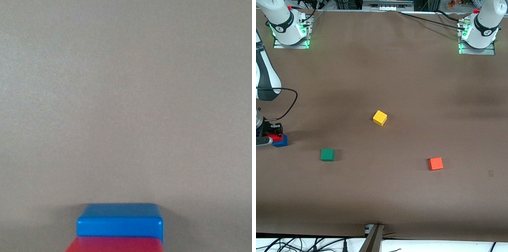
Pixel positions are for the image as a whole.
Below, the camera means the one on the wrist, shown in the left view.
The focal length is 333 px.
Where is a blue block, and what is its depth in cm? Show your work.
Position in the image: (120, 220)
Edge pixels: (78, 217), (163, 222)
Span in the image = √((163 - 78)² + (222 - 217)²) = 85 px
Real span ≈ 4.9 cm
Distance = focal length · real span / span in the image = 333 · 4.9 / 85 = 19.2 cm
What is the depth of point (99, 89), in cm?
22.8
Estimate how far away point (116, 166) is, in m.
0.233
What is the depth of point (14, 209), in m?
0.234
